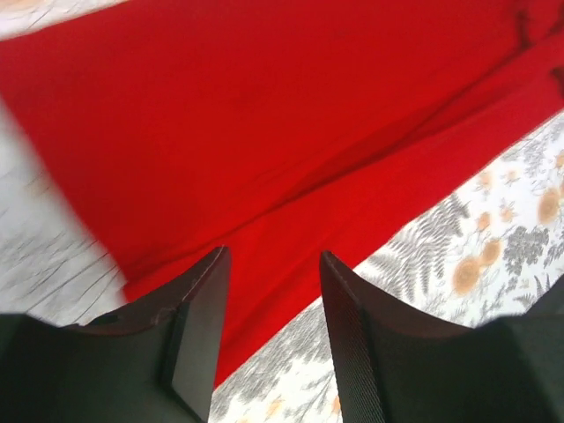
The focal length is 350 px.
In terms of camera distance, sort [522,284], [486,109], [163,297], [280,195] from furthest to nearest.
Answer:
[522,284], [486,109], [280,195], [163,297]

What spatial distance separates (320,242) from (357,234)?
0.114 ft

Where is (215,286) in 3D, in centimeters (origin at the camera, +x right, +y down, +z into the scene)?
(-2.1, 2.5, 11.9)

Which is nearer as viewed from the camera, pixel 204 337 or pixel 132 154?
pixel 204 337

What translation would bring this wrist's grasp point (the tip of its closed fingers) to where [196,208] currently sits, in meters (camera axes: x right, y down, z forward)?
(-0.045, -0.022, 0.058)

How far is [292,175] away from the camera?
23.2 centimetres

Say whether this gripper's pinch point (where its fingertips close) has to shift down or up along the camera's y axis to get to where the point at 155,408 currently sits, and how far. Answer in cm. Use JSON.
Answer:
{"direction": "down", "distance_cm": 2.1}

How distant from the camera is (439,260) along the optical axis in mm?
323

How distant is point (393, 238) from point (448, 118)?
0.362 ft

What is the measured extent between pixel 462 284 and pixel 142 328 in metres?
0.355

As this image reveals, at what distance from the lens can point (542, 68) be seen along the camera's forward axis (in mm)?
320

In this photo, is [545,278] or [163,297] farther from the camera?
[545,278]

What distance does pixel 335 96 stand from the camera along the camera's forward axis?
0.768 feet

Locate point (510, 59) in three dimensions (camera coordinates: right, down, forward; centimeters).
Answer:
(20.9, -13.7, 30.2)

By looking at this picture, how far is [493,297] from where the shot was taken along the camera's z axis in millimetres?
376

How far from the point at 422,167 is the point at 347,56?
11.4cm

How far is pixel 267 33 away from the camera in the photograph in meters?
0.207

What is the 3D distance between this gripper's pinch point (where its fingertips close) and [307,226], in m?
0.099

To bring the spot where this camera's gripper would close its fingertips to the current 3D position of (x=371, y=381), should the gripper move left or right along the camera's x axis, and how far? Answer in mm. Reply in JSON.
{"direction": "right", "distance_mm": 20}

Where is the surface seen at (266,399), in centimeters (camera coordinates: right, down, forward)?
(-0.7, 14.2, 26.4)

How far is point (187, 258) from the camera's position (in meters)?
0.212

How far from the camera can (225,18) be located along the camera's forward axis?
0.648 ft

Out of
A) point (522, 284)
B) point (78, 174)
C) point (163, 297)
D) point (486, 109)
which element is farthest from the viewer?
point (522, 284)

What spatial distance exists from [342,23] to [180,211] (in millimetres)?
160

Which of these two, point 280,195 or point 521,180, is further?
point 521,180

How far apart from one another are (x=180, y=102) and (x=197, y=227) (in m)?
0.073

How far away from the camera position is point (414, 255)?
30.6 centimetres
